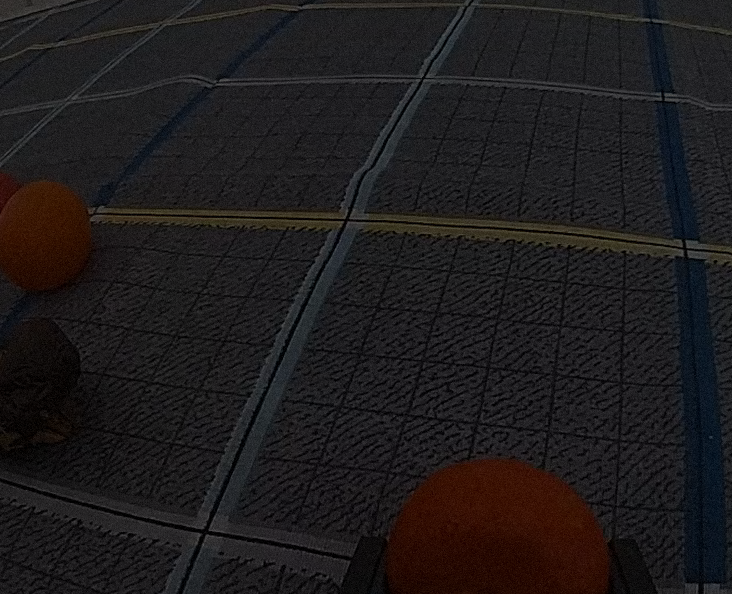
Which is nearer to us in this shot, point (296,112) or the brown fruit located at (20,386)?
The brown fruit located at (20,386) sits closer.
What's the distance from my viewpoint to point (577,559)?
It's about 9.1 centimetres away.
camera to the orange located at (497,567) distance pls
Depth: 9.3 centimetres.
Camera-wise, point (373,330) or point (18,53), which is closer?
That would be point (373,330).
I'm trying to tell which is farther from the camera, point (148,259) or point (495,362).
Looks like point (148,259).
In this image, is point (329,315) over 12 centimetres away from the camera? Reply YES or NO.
YES
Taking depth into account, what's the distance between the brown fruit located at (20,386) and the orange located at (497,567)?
Best guess: 11.9 centimetres.
